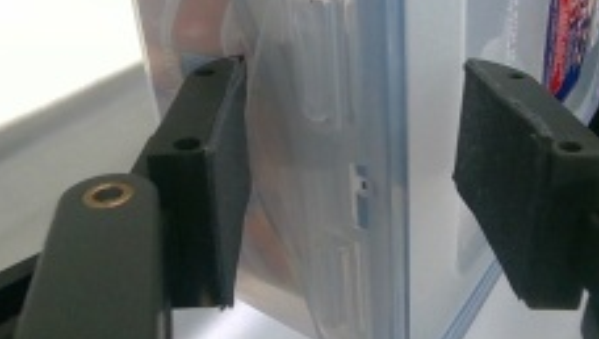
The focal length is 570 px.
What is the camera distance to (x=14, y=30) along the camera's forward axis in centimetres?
42.3

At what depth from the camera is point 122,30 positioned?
0.460m

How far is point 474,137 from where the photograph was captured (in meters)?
0.107

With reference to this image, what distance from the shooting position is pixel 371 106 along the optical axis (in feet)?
0.340

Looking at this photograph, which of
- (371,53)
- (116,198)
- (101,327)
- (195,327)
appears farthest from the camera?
(195,327)

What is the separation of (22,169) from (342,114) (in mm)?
293

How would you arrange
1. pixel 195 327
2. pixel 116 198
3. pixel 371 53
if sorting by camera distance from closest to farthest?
pixel 116 198
pixel 371 53
pixel 195 327

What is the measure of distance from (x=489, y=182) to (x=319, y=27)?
0.041 m

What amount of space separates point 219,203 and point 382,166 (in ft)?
0.123

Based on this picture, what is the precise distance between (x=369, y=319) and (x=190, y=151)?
0.259 ft

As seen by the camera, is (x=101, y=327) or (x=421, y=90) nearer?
(x=101, y=327)

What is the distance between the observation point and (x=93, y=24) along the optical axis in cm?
45.5

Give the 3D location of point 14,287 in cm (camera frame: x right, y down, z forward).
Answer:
(-3.6, 1.5, 7.4)

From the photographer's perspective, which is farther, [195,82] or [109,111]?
[109,111]

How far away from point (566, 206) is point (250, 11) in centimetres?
7.0

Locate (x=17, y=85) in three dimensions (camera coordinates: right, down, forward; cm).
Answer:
(-19.0, -5.7, 38.6)

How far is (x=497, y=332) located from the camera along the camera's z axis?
425 mm

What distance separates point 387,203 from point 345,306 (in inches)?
1.60

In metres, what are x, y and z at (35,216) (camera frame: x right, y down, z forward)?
(-0.150, 0.026, 0.332)

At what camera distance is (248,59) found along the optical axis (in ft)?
0.405

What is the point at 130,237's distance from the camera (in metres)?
0.069

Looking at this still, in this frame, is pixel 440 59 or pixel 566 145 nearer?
pixel 566 145

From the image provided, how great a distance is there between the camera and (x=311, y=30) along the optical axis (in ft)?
0.338
